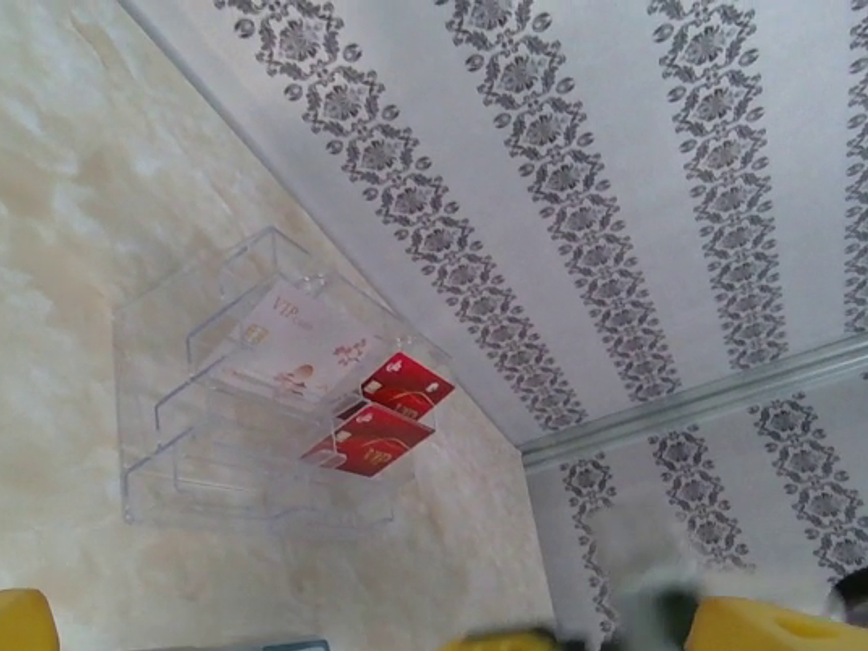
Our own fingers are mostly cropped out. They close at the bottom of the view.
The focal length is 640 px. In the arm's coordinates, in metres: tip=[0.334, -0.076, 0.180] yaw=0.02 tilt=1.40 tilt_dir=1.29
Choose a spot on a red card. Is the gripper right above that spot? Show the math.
Red card: pixel (404, 384)
Spot straight below the gripper: left of the image
Gap right in the image ≈ 0.164 m
Gap up in the image ≈ 0.231 m
Image right, in the arm's axes = (cos(yaw), sin(yaw)) = (cos(0.02), sin(0.02)) = (1.000, 0.020)
Image up, in the arm's axes = (-sin(yaw), cos(yaw)) = (-0.020, 1.000)
Move = gap right × image right + gap up × image up = 0.164 × (1.000, 0.020) + 0.231 × (-0.020, 1.000) = (0.159, 0.234) m
Target = tip + move = (0.334, -0.076) + (0.159, 0.234) = (0.493, 0.158) m
Length of the move = √(0.159² + 0.234²) = 0.283 m
Lined up (within 0.02 m)? 0.283 ≥ 0.02, so no
